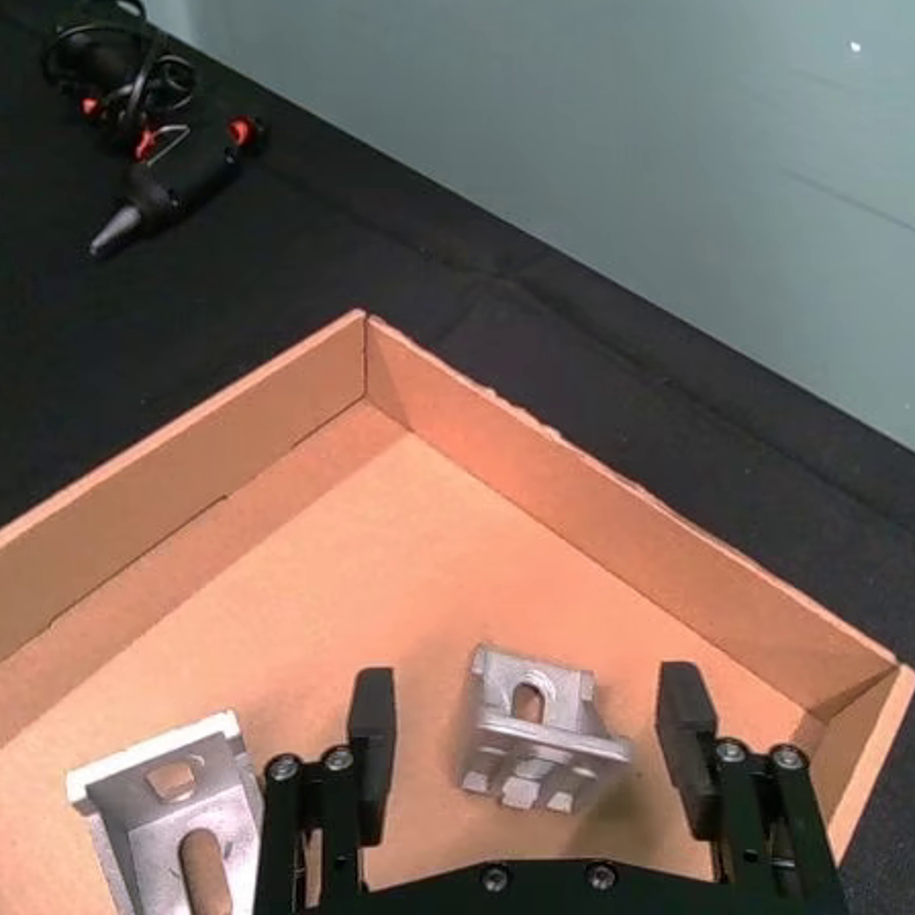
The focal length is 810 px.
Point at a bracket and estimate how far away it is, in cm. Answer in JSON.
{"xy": [527, 728], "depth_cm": 18.1}
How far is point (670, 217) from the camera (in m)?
0.651
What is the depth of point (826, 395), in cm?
64.1
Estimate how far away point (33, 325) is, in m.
0.310
